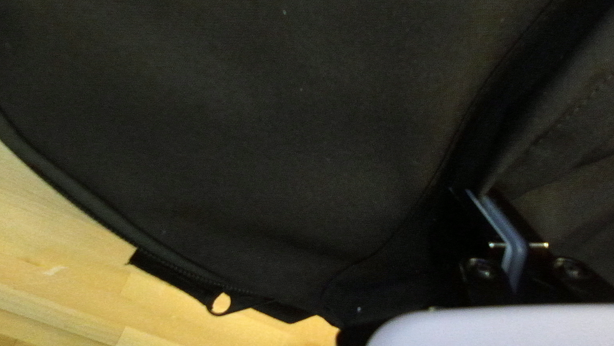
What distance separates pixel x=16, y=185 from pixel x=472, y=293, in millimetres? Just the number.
316

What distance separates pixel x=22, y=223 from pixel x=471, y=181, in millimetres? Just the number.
317

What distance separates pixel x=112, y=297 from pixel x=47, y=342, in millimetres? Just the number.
82

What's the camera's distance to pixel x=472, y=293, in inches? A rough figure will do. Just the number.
4

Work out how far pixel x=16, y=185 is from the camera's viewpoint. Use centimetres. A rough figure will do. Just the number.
30

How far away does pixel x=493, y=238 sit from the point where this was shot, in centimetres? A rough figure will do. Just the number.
12

